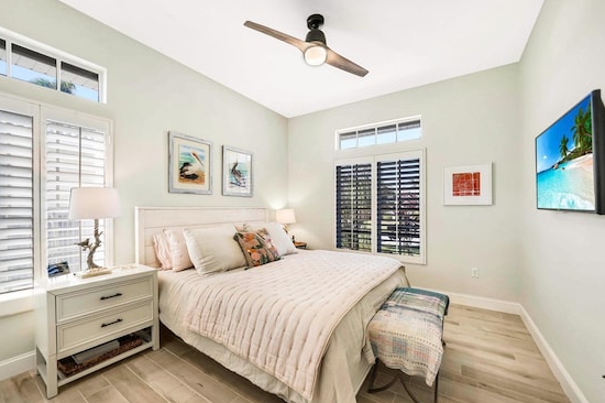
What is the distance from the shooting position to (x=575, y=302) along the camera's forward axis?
5.43ft

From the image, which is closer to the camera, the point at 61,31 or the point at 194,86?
the point at 61,31

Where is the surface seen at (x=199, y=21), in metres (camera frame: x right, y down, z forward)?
(-0.97, -1.69, 2.42)

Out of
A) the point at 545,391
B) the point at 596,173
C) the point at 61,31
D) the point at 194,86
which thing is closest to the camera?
the point at 596,173

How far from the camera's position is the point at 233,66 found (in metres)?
3.16

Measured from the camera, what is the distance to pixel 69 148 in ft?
6.98

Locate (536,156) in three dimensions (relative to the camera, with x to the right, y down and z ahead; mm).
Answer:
(1985, -372, 2253)

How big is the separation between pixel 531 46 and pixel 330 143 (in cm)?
258

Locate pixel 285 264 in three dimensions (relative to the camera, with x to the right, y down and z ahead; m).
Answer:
(-0.18, 0.66, 2.60)

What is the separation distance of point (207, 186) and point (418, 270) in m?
3.17

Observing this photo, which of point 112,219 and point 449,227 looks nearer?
point 112,219

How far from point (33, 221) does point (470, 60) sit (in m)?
4.59

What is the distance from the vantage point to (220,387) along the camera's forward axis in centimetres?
174

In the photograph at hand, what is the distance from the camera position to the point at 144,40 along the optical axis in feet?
8.70

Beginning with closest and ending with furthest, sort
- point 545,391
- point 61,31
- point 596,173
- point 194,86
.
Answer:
point 596,173, point 545,391, point 61,31, point 194,86

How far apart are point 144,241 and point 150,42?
210 cm

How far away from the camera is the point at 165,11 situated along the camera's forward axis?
2.30 meters

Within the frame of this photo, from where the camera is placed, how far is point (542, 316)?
2.26 m

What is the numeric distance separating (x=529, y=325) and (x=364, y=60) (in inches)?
132

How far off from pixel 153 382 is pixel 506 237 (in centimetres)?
393

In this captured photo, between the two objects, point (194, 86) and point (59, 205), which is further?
point (194, 86)

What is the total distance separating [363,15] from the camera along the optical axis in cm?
239

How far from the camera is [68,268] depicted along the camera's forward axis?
1990mm
